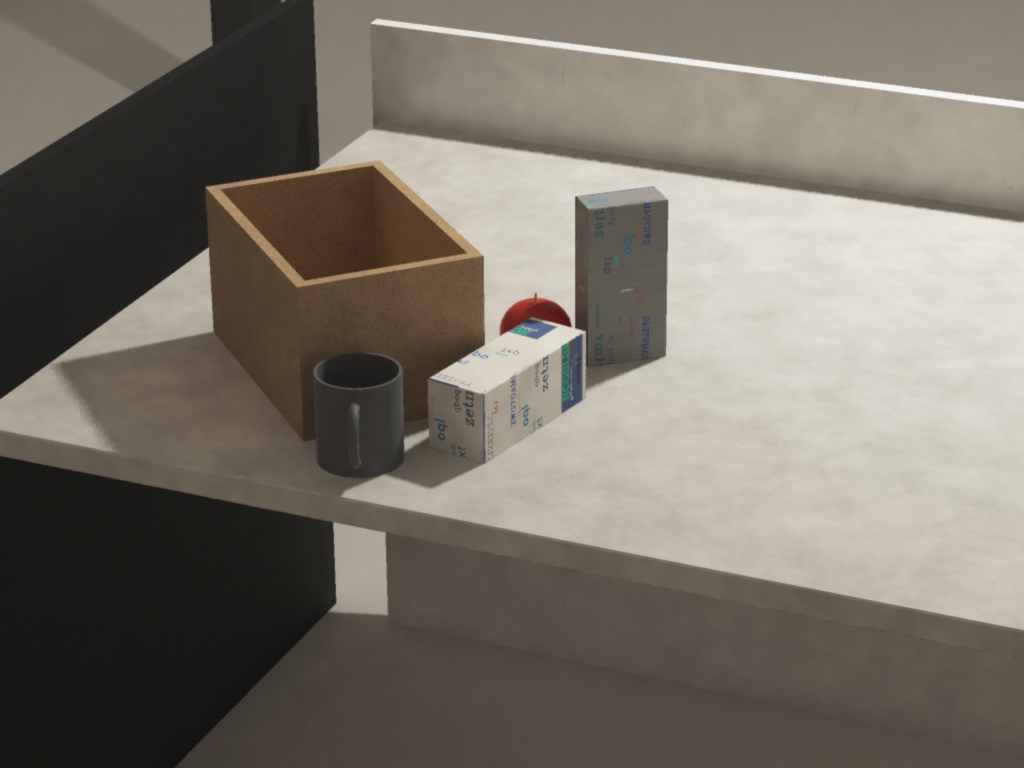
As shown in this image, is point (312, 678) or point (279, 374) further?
point (312, 678)

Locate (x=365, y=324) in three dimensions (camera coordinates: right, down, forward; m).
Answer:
(-0.147, -0.060, 2.935)

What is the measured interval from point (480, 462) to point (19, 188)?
66.6 centimetres

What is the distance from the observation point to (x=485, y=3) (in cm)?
674.6

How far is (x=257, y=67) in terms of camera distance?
369.7cm

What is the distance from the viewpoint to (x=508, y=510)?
281.9 centimetres

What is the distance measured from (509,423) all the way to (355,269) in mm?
386

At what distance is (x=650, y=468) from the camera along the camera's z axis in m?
2.898

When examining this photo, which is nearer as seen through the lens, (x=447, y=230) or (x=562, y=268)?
(x=447, y=230)

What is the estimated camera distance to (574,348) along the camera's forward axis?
3.003m

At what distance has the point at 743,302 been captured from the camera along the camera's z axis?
3271mm

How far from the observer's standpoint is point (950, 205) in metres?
3.533

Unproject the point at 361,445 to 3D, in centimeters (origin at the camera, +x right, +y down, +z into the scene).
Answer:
(-14.8, 6.0, 286.9)

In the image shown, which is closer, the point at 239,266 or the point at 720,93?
the point at 239,266

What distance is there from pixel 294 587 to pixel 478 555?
260mm

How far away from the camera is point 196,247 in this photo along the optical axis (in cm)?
362.4

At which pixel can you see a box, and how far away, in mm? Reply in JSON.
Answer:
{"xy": [621, 274], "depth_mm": 3083}

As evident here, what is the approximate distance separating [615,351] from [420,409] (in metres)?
0.245
